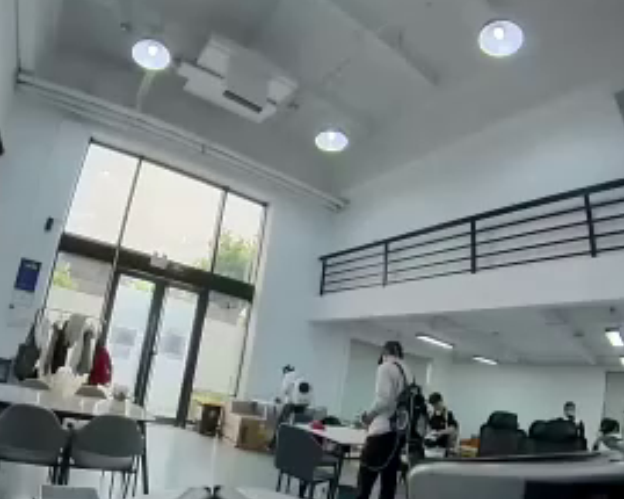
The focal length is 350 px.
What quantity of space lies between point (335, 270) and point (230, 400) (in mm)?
3049

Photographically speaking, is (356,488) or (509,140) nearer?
(356,488)

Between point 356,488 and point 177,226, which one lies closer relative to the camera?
point 356,488

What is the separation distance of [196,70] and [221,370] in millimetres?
4737

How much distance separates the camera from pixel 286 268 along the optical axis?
653.9cm

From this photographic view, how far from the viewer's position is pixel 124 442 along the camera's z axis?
1.67m

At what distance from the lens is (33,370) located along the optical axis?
11.131ft

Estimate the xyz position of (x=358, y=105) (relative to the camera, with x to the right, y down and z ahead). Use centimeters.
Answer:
(83.5, -241.7, 605.9)

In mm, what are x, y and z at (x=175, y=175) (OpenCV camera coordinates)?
(-2325, -1372, 5879)

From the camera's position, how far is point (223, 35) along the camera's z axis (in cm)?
451.4

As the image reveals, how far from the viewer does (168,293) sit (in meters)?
5.32

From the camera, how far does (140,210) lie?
531.7 cm

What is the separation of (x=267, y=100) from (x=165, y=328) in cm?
390.0

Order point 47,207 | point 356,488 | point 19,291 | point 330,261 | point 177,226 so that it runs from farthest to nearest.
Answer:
point 330,261
point 177,226
point 47,207
point 19,291
point 356,488

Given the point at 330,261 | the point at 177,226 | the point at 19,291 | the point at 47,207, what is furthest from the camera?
the point at 330,261

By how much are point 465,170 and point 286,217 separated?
316.9 centimetres

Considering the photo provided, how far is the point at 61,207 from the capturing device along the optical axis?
4.35 meters

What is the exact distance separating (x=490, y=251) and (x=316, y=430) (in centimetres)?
330.7

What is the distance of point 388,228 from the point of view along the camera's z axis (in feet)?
20.10

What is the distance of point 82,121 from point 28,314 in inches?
128.56

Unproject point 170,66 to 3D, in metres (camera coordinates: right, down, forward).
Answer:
(-1.967, -2.866, 4.874)

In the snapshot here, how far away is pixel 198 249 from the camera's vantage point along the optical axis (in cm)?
580.8

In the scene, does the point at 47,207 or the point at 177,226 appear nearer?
the point at 47,207
